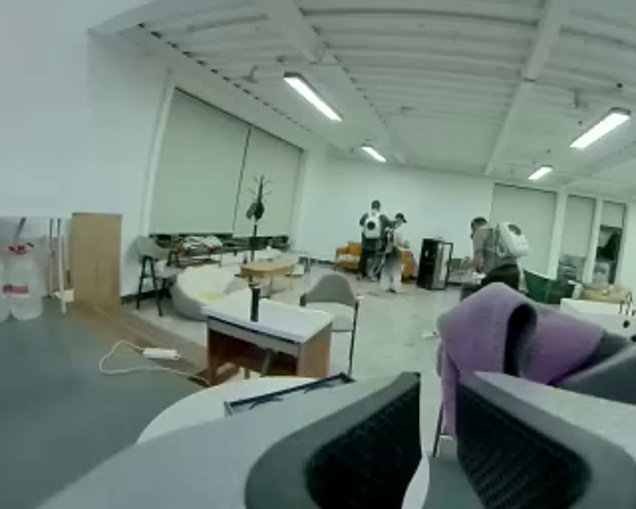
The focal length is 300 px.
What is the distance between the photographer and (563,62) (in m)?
1.54

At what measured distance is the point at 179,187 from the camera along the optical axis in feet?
13.12

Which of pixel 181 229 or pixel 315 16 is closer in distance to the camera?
pixel 315 16

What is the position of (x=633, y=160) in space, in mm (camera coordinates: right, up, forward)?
(4012, 1252, 2337)

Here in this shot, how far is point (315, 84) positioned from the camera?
3361mm

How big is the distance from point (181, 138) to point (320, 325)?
335.3 cm

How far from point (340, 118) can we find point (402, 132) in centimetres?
122.4

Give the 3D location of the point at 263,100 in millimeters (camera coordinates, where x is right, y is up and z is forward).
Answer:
(-942, 2272, 4455)

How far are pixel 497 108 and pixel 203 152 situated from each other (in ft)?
12.64

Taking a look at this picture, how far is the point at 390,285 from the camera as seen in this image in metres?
4.96

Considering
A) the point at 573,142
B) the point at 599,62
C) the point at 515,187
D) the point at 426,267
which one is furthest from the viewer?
the point at 426,267

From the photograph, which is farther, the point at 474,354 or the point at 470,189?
the point at 470,189

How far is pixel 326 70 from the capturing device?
9.591ft

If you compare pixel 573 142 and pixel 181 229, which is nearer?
pixel 573 142

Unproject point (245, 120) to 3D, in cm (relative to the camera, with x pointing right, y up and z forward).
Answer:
(-124.2, 206.5, 476.3)

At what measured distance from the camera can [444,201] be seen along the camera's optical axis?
4.64 metres

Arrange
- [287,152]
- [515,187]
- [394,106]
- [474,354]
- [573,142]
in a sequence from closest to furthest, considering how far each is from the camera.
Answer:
[474,354]
[573,142]
[394,106]
[515,187]
[287,152]

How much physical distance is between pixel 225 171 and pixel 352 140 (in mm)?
2104

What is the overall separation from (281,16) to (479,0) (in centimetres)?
143.6

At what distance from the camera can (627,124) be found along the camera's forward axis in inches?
73.91

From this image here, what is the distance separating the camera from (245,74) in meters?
2.90

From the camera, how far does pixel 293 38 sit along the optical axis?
221.1cm

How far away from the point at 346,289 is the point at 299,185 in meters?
3.48
